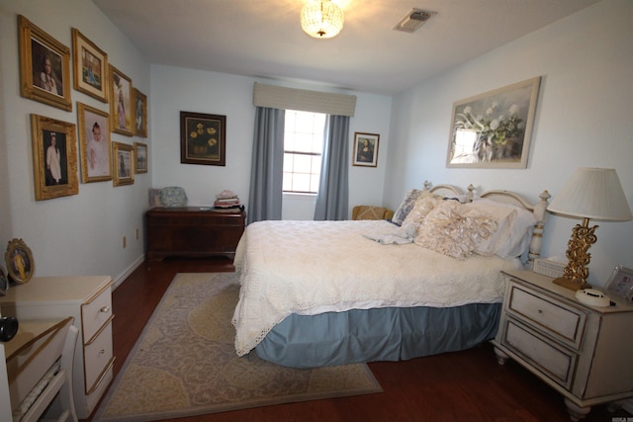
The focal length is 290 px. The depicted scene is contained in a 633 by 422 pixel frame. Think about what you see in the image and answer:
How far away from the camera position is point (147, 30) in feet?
9.34

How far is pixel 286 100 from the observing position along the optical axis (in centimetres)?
422

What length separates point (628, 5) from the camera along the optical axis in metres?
1.81

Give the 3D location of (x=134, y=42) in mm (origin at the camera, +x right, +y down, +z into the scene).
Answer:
(-1968, -1824, 3176)

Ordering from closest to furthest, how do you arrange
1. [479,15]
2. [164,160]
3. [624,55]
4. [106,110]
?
[624,55], [479,15], [106,110], [164,160]

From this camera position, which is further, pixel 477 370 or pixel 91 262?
pixel 91 262

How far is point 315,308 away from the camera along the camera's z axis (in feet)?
5.85

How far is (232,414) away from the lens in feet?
5.02

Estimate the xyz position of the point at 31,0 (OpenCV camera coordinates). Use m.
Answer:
(-1.62, -1.20, 1.67)

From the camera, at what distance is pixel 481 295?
205 cm

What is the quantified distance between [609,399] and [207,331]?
2.50m

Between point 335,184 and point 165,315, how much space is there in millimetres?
2971

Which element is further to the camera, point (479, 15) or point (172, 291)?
point (172, 291)

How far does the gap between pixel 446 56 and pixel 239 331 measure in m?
3.21

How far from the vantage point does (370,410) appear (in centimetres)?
160

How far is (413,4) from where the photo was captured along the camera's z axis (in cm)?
215

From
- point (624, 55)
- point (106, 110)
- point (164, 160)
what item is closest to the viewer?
point (624, 55)

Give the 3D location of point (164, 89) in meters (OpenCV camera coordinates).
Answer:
(-2.05, -1.64, 3.98)

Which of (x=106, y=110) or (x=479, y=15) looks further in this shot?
(x=106, y=110)

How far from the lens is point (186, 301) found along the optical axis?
2.70 meters

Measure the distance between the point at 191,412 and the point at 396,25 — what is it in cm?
305

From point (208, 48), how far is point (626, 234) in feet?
12.8

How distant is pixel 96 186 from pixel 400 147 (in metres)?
3.73
